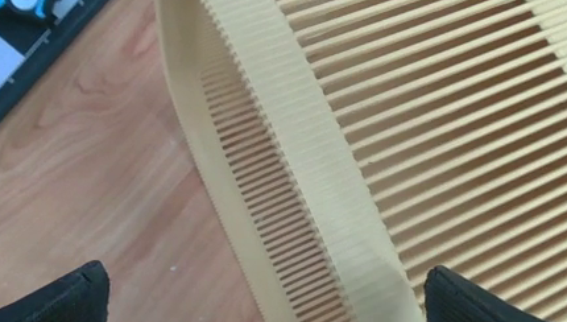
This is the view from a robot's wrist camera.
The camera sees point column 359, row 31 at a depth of seventeen centimetres.
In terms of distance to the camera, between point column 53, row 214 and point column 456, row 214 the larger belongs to point column 53, row 214.
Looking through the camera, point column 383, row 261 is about sixteen centimetres away.
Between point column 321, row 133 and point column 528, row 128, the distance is seven centimetres.
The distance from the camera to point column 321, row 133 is sixteen centimetres.
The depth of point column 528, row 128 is eighteen centimetres.
